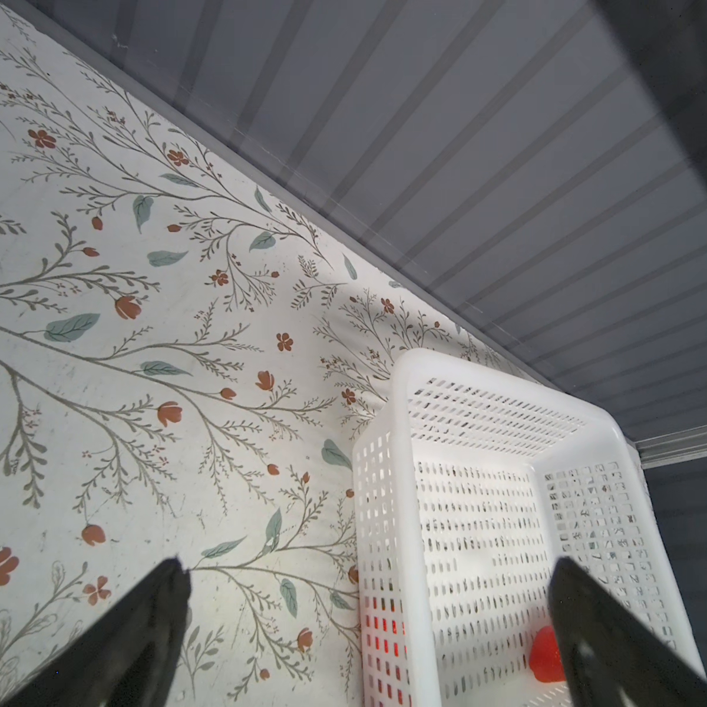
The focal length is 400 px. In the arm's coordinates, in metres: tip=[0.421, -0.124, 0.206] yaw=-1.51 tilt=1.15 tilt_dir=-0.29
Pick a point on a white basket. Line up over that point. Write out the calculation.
White basket: pixel (497, 479)
Where the gripper would land: (162, 604)
Error right in the image ≈ 0.324 m
Error up in the image ≈ 0.118 m
Image right, in the arm's axes = (cos(yaw), sin(yaw)) = (cos(-1.51), sin(-1.51)) = (0.061, -0.998)
Image up, in the arm's axes = (-sin(yaw), cos(yaw)) = (0.998, 0.061)
Move = error right * image right + error up * image up = 0.324 * (0.061, -0.998) + 0.118 * (0.998, 0.061) = (0.138, -0.316) m
New position = tip + move = (0.421, -0.124) + (0.138, -0.316) = (0.559, -0.440) m
Distance to move = sqrt(0.138^2 + (-0.316)^2) = 0.345 m
Lined up to begin with (within 0.02 m)? 0.345 >= 0.02, so no
